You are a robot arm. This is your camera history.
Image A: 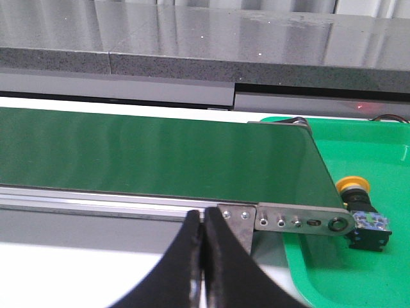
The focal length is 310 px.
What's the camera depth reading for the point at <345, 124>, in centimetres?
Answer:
48.7 centimeters.
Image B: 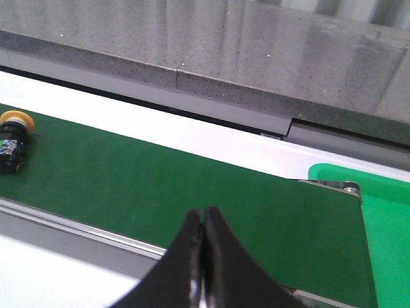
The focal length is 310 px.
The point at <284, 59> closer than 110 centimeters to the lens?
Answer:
Yes.
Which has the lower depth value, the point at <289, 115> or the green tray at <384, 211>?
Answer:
The green tray at <384, 211>.
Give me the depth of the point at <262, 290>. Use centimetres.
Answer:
6.5 centimeters.
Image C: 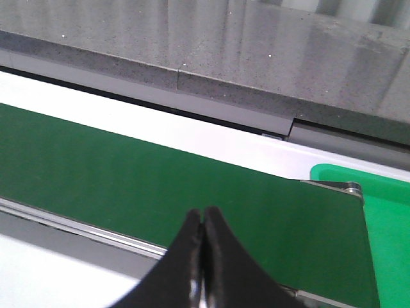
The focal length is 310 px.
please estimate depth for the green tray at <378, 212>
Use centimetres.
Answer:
46.9 centimeters.
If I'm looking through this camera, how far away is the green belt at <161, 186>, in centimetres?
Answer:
37.2 centimeters.
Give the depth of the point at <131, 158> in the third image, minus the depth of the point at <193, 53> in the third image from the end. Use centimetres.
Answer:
-15.6 centimeters.
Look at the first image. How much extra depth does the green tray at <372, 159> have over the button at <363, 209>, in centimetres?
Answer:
13.6 centimeters.
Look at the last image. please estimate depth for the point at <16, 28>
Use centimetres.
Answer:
61.2 centimeters.
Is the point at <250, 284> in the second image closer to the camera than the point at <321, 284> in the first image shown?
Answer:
Yes.
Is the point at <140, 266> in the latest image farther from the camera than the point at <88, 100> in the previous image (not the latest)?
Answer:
No.
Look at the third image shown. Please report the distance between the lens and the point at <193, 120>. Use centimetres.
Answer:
60.5 centimeters.
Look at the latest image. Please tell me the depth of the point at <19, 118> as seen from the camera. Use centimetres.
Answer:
44.4 centimeters.
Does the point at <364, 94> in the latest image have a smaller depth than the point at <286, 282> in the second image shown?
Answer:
No.
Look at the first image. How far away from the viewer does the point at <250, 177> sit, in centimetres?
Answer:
29.6 centimeters.
